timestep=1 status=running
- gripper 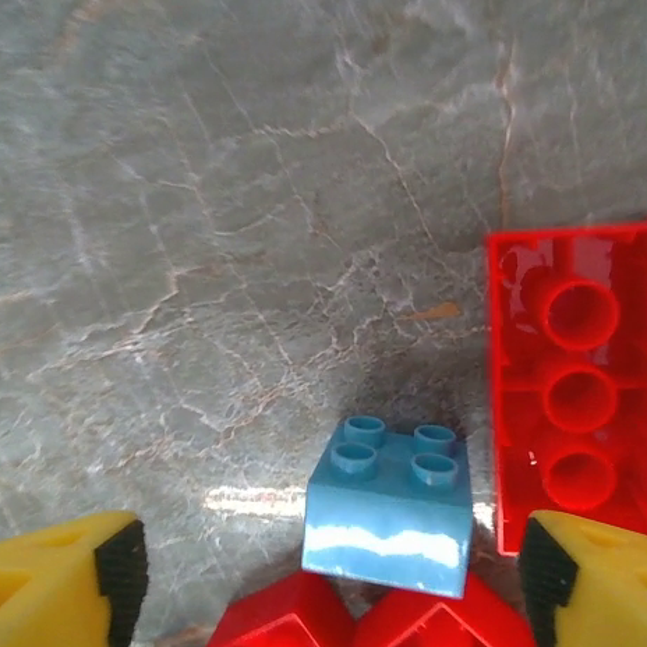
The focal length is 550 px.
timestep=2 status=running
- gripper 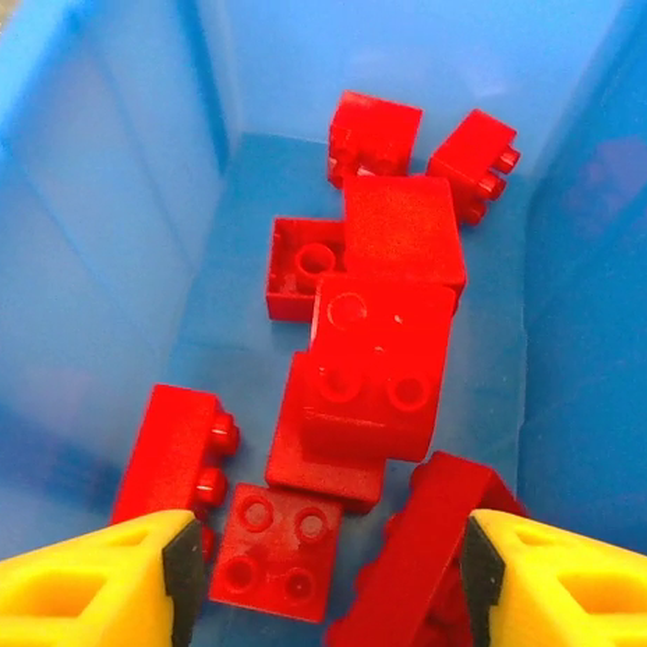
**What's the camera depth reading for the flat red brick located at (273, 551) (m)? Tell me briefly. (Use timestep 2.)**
The camera is separated from the flat red brick located at (273, 551) by 0.147 m.

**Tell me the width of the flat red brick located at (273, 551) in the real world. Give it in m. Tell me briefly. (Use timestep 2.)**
To fit around the flat red brick located at (273, 551), the fingers should spread 0.031 m.

